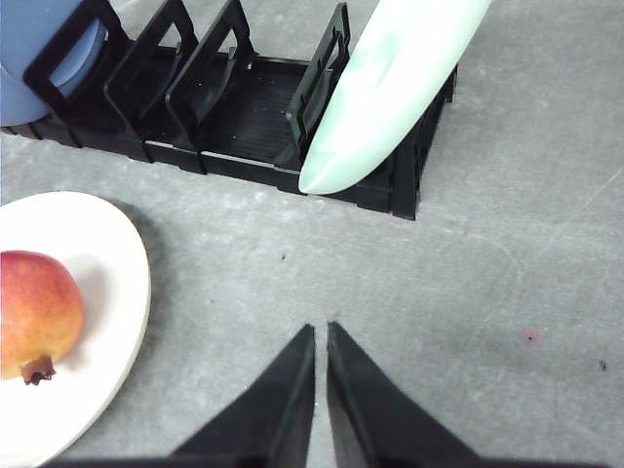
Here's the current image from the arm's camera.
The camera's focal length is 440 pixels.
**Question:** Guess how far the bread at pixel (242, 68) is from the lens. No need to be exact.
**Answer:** I can't tell, because I don't see any bread.

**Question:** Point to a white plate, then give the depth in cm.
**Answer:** (112, 283), 32 cm

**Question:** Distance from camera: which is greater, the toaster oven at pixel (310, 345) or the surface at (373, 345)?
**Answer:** I can't answer that: there isn't a toaster oven in the photo.

